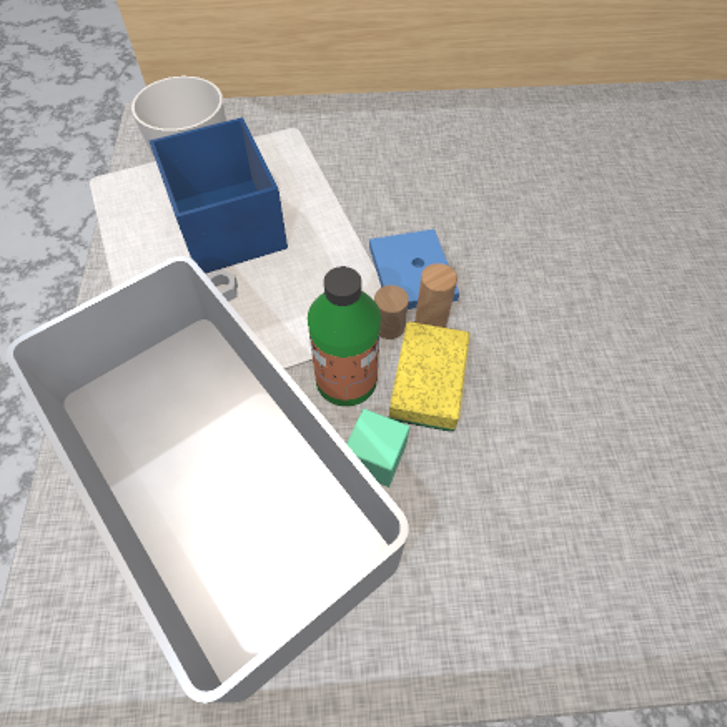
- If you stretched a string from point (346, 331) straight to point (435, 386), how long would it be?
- 122 mm
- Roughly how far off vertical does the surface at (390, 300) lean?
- 90°
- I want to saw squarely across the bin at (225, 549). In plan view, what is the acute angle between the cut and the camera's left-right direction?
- 39°
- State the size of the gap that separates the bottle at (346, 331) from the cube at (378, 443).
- 26 mm
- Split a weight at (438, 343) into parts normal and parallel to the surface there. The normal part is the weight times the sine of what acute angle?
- 90°
